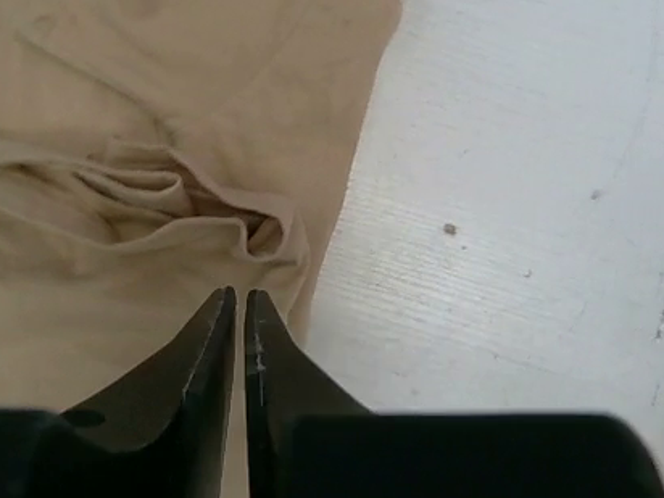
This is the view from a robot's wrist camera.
What's the range from the camera to point <569, 366>?
A: 32.3 centimeters B: 16.5 centimeters
A: 32.3 centimeters
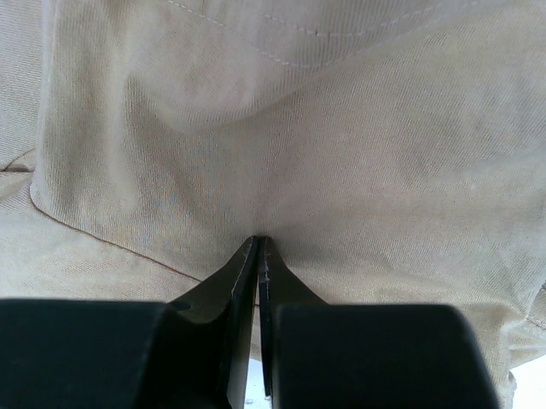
What's the range from the camera to point <463, 247>?
A: 8.3 centimeters B: 19.5 centimeters C: 12.7 centimeters
C: 12.7 centimeters
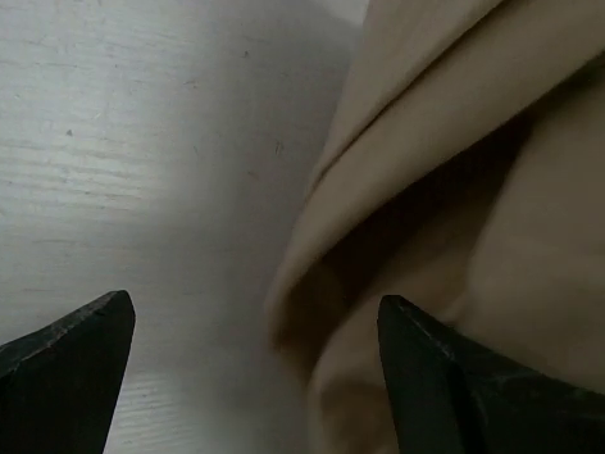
What's the range from the camera to point <46, 166>?
A: 8.6 centimeters B: 1.8 centimeters C: 4.0 centimeters D: 18.7 centimeters
D: 18.7 centimeters
